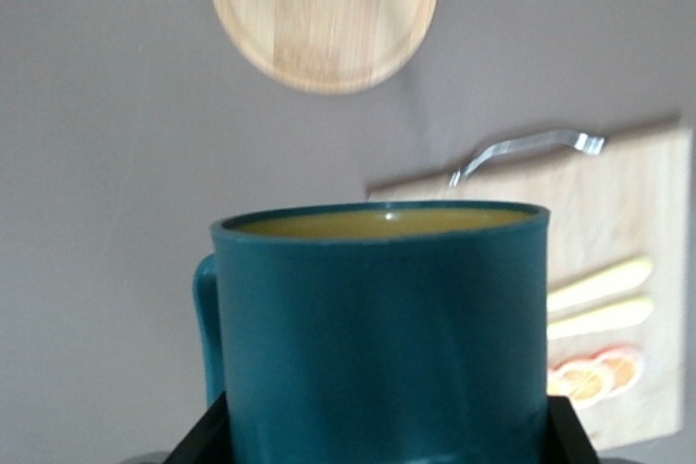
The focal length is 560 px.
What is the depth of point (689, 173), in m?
0.430
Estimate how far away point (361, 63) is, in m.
0.360
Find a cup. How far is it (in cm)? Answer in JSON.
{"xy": [384, 361], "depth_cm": 10.1}
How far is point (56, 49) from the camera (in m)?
0.344
